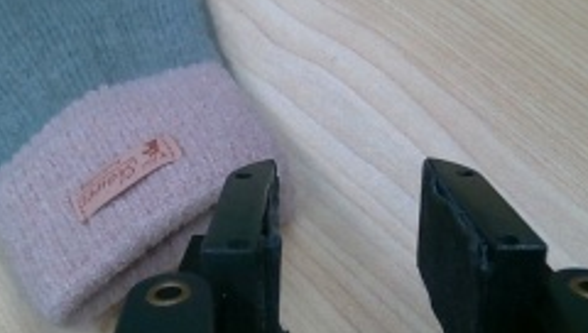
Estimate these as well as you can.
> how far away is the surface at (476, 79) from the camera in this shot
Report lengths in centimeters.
20.0 cm.
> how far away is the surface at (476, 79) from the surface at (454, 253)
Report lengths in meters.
0.134 m.
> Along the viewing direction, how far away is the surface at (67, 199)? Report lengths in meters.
0.162 m.
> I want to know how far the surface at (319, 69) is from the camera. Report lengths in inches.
8.0 in.
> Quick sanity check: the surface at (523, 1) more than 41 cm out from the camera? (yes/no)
No.
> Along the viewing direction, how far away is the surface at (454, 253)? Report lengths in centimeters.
8.3 cm.
